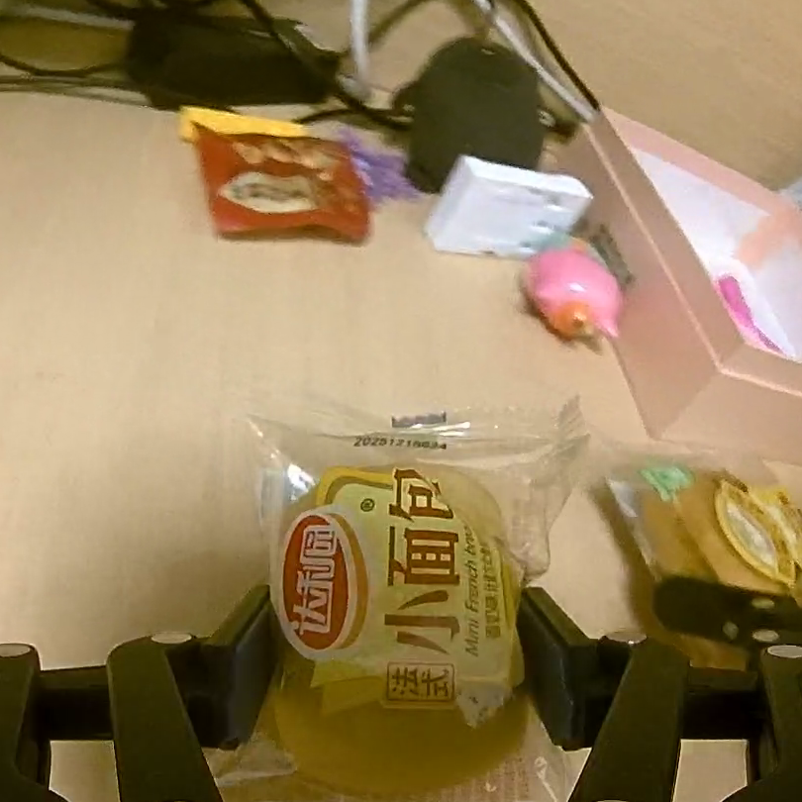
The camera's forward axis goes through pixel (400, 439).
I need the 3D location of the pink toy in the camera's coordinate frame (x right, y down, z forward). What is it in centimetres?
[8.3, -6.1, 33.3]
